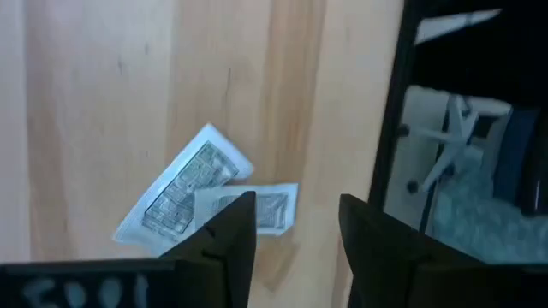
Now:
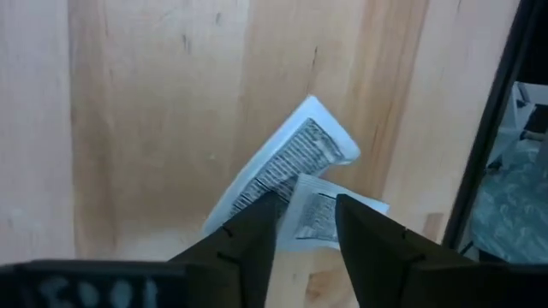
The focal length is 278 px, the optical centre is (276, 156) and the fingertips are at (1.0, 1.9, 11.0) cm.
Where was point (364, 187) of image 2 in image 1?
[283, 179]
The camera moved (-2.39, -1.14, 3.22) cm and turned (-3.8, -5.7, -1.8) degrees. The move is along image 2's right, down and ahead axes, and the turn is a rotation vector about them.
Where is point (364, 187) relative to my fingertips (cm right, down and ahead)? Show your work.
In image 1: (283, 179)
Lens distortion: small
Without the rotation = (283, 179) rotated by (3.8, 5.7, 1.8) degrees = (310, 161)
Disparity in x = 310 − 364 = -54 px
Pixels from centre = 310 − 276 = 34 px
Depth = (focal length × move right − pixels from centre × move ahead) ÷ disparity = (278 × (-2.39) − 34 × 3.22) ÷ (-54) = (-664.42 − 109.48) ÷ (-54) = -773.9 ÷ (-54) = 14.3 cm
Right of the camera = (x − centre x) × depth ÷ focal length = (364 − 276) × 14.3 ÷ 278 = 4.5 cm
Down from the camera = (y − centre y) × depth ÷ focal length = (187 − 156) × 14.3 ÷ 278 = 1.6 cm
Offset = (right, down, depth) − fingertips = (4.5, 1.6, 14.3) − (1.0, 1.9, 11.0) = (3.5, -0.3, 3.3) cm
Between the fingers? no
